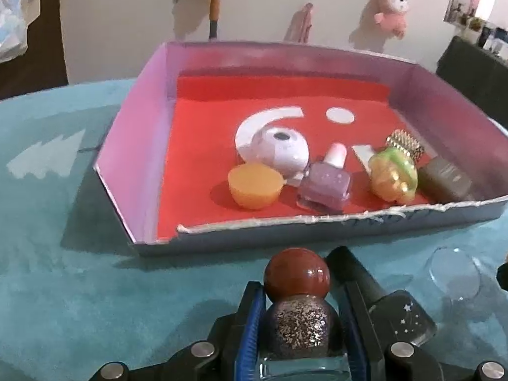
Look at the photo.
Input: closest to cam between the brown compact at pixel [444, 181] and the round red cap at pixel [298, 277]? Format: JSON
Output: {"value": "round red cap"}
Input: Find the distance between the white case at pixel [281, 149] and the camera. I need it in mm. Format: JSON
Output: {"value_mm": 221}
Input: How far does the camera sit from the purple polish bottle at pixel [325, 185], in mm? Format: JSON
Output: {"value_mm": 205}
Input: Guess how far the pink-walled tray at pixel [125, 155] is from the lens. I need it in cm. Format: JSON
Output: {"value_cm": 15.4}
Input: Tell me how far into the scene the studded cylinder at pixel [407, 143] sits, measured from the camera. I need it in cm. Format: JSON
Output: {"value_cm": 26.3}
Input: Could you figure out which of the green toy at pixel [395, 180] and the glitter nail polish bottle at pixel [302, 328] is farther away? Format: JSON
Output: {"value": "green toy"}
